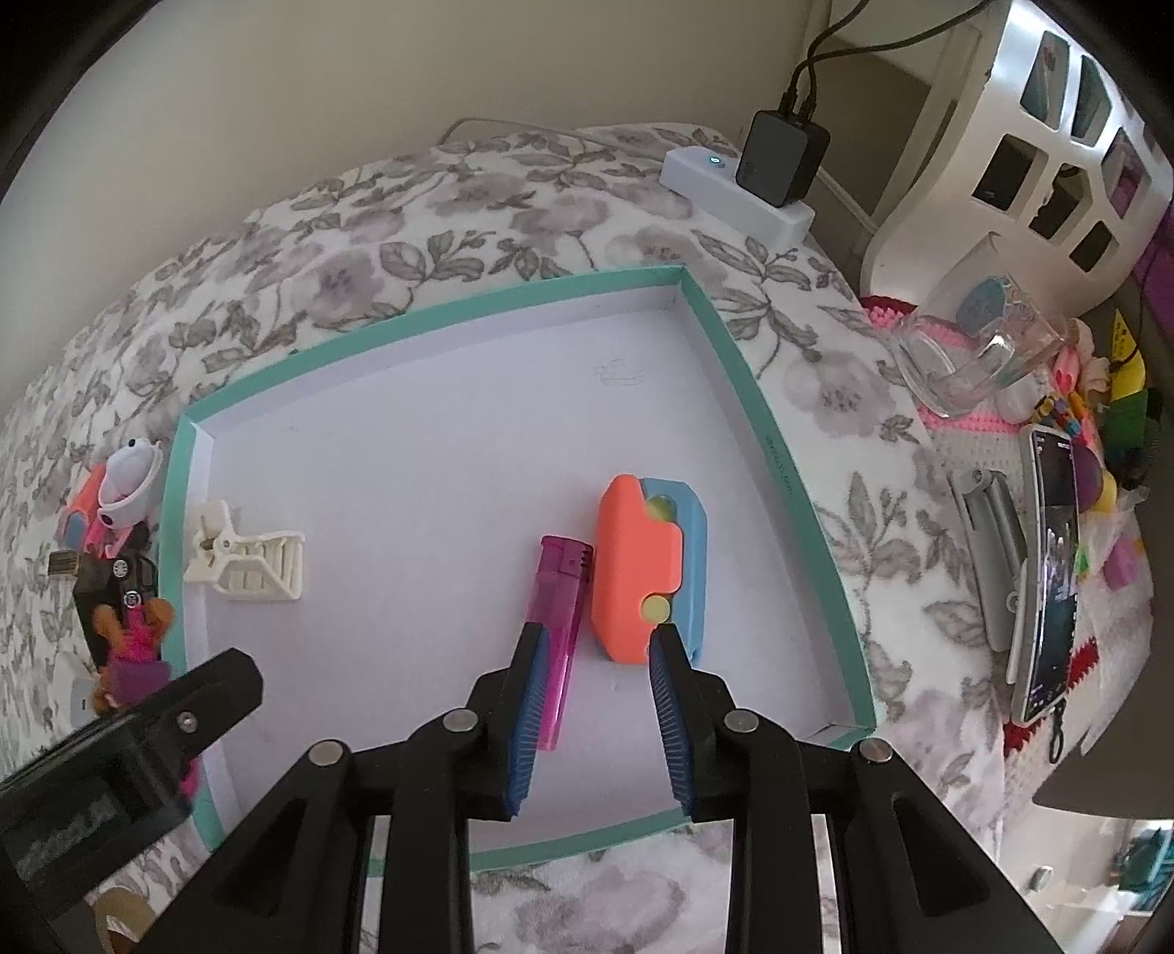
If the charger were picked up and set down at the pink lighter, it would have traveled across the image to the left.
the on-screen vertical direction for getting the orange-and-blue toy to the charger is up
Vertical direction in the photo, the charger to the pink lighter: down.
